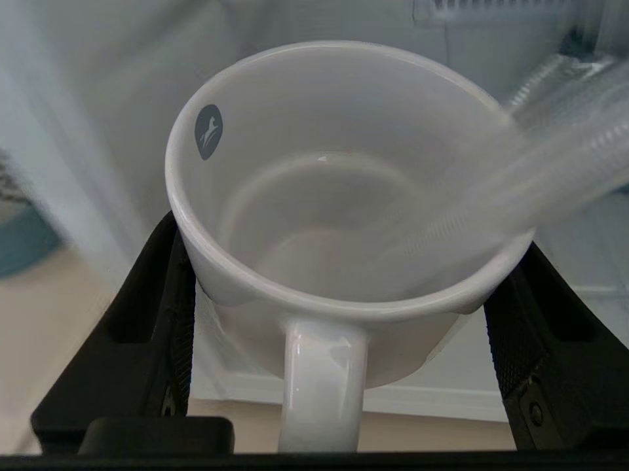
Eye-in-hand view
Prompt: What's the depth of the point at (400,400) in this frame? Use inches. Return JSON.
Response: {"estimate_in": 8.8}

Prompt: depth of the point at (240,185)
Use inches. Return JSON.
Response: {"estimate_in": 4.9}

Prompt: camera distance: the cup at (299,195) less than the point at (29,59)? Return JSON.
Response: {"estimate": false}

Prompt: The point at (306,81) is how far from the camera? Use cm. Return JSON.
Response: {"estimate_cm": 11.5}

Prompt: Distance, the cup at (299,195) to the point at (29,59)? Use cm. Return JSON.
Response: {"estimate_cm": 7.9}

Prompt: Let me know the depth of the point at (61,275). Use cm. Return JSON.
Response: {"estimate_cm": 35.9}

